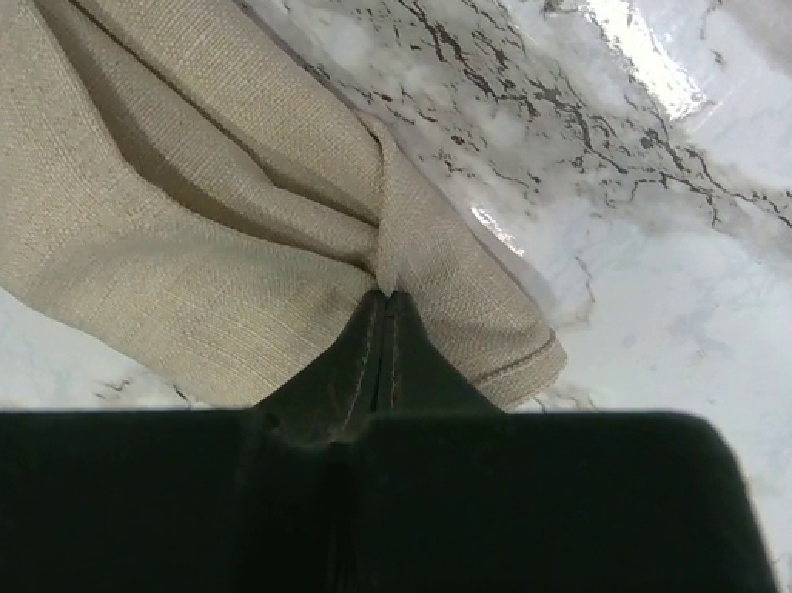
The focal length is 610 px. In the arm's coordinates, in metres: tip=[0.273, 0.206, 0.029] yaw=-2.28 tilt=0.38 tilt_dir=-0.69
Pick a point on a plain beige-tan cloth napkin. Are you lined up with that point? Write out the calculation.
Plain beige-tan cloth napkin: pixel (130, 160)
Spot straight below the gripper: (391, 271)
Error right in the picture ~ -0.053 m
Error up in the picture ~ 0.042 m
Picture right, in the arm's axes = (cos(yaw), sin(yaw)) = (cos(-2.28), sin(-2.28)) = (-0.651, -0.759)
Picture up, in the arm's axes = (-sin(yaw), cos(yaw)) = (0.759, -0.651)
Move = error right * picture right + error up * picture up = -0.053 * (-0.651, -0.759) + 0.042 * (0.759, -0.651) = (0.066, 0.013) m
Target = tip + move = (0.273, 0.206) + (0.066, 0.013) = (0.339, 0.219) m
Length of the move = sqrt(0.066**2 + 0.013**2) = 0.067 m
Lined up (within 0.02 m)? 0.067 >= 0.02, so no
